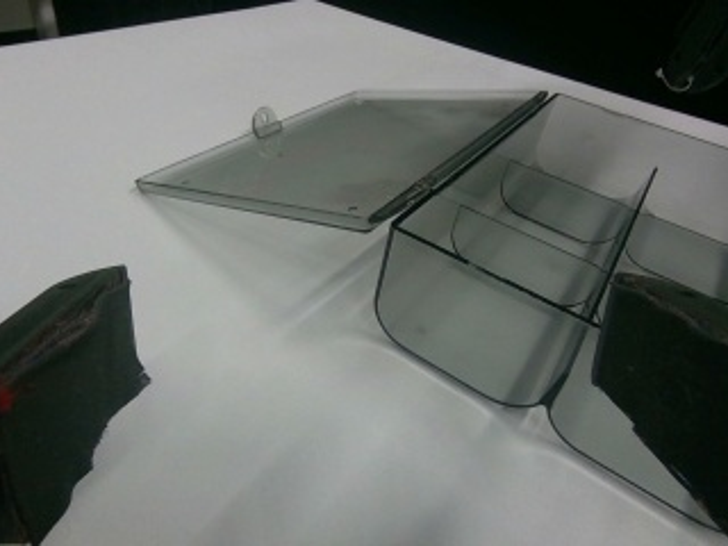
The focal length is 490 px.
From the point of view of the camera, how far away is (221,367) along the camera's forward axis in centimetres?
15.0

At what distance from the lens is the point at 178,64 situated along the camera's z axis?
340 mm

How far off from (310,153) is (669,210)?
0.19m

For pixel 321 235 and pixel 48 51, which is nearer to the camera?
pixel 321 235

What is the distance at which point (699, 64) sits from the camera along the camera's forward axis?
21.7 cm

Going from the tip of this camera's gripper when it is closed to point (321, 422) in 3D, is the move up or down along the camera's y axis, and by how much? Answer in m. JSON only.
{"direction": "down", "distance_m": 0.037}

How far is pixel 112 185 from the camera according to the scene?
214 millimetres

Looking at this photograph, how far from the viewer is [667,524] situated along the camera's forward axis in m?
0.14

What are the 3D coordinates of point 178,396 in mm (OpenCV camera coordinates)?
(-54, 36, 139)

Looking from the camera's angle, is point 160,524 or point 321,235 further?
point 321,235

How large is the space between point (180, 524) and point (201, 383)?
41 mm

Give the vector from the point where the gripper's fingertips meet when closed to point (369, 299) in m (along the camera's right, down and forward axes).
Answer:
(0.002, 0.003, 0.074)

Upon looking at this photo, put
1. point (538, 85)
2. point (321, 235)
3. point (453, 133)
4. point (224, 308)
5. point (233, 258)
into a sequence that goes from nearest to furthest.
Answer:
point (224, 308)
point (233, 258)
point (321, 235)
point (453, 133)
point (538, 85)

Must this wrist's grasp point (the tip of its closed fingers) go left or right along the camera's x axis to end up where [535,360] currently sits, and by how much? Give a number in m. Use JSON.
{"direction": "right", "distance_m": 0.048}

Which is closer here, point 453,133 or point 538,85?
point 453,133

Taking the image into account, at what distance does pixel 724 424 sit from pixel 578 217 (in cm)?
20.5

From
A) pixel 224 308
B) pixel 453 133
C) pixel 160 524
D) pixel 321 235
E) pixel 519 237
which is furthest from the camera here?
pixel 453 133

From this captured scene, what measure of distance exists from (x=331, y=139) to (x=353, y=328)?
0.15 metres

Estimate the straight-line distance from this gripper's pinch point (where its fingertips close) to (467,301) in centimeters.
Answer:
4.4

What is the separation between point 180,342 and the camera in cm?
15.4

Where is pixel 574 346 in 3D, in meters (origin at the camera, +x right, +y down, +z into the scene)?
(0.055, 0.019, 0.134)

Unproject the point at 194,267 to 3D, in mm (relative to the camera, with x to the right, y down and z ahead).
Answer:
(-65, -2, 182)

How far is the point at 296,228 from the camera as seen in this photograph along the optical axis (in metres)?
0.21

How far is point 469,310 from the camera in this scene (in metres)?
0.15

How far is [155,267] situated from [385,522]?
119 mm

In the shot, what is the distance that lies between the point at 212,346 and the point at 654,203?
24.3 centimetres

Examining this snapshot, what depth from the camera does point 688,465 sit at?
7.7cm
